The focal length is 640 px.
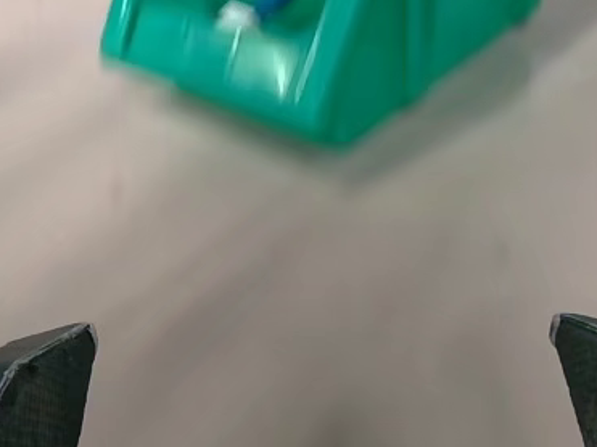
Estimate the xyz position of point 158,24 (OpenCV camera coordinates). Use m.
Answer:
(-0.052, -0.073, 0.238)

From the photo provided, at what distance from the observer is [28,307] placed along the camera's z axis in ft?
0.580

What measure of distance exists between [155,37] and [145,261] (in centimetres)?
9.4

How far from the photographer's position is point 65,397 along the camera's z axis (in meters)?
0.083

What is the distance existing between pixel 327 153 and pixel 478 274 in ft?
0.252

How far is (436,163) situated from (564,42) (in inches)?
4.04

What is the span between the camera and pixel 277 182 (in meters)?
0.219

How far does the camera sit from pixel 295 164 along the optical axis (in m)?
0.229

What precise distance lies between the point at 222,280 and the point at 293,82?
6.6 centimetres

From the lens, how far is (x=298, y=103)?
199 mm

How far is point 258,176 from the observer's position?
0.222 metres

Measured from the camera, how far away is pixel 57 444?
79 mm

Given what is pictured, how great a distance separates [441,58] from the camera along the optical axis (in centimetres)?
24.8

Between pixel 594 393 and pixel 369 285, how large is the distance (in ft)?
0.287

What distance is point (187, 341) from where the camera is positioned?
6.38 inches

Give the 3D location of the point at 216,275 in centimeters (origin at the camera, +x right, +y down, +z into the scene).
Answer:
(-2.4, 1.5, 18.4)

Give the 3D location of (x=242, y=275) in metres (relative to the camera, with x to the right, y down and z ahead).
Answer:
(-0.016, 0.015, 0.183)

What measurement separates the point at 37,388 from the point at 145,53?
186 millimetres
